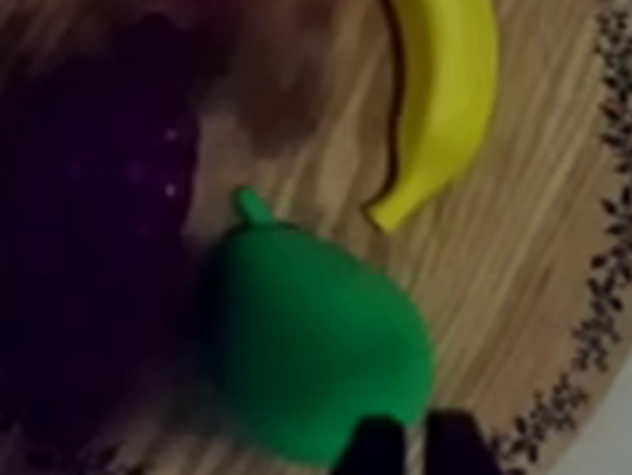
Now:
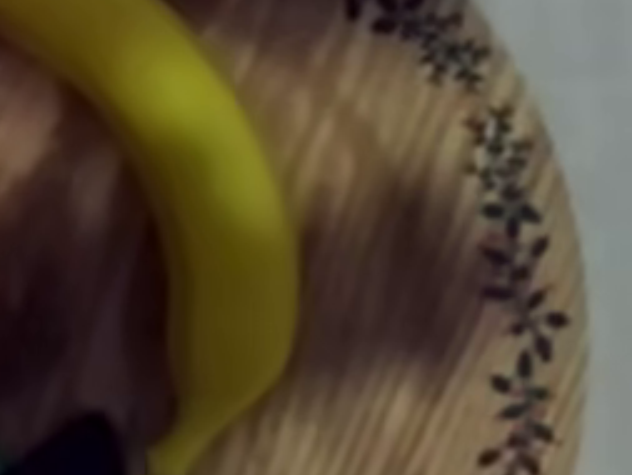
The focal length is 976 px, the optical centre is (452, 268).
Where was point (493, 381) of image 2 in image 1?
[604, 203]
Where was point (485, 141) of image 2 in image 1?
[609, 32]
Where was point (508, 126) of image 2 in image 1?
[624, 25]
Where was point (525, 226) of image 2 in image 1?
[631, 96]
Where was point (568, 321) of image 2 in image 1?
out of view
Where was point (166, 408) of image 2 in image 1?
[382, 183]
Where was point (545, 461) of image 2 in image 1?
out of view
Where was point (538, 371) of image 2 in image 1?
out of view
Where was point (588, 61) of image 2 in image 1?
out of view
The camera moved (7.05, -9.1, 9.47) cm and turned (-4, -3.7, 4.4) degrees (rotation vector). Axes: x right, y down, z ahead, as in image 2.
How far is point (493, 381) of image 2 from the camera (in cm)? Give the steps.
Same point in image 1: (604, 203)
Lens distortion: small
Without the rotation = (604, 203) rotated by (4, 3.7, -4.4) degrees = (662, 119)
Parallax in y = 119 - 381 = -262 px
Pixels from centre = 119 - 268 = -149 px
Depth = (focal length * move down - pixels from centre * move ahead) / parallax = (976 * (-9.1) - (-149) * 9.47) / (-262) = (-8881.6 - (-1411.03)) / (-262) = -7470.57 / (-262) = 28.5 cm
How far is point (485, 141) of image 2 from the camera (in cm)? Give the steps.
Same point in image 1: (609, 32)
Lens distortion: too large to triangulate
Estimated depth: about 27.8 cm
